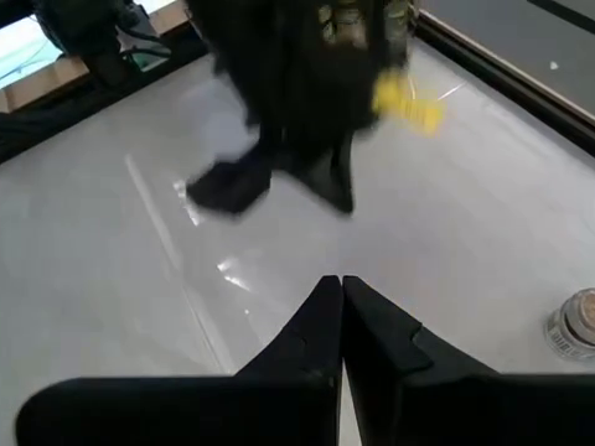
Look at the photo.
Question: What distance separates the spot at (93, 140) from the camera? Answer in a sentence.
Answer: The camera is separated from the spot at (93, 140) by 54.9 cm.

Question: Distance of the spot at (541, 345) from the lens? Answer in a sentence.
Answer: From where the picture was taken, the spot at (541, 345) is about 31.0 cm away.

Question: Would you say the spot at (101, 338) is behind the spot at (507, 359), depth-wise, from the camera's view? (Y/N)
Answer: Y

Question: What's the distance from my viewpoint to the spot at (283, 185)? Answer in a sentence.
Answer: In this image, the depth of the spot at (283, 185) is roughly 44.3 cm.

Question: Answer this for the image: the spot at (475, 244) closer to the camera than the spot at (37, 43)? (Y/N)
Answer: Y

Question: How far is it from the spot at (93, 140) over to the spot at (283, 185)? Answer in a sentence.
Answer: In the real scene, the spot at (93, 140) and the spot at (283, 185) are separated by 29.0 cm, point to point.

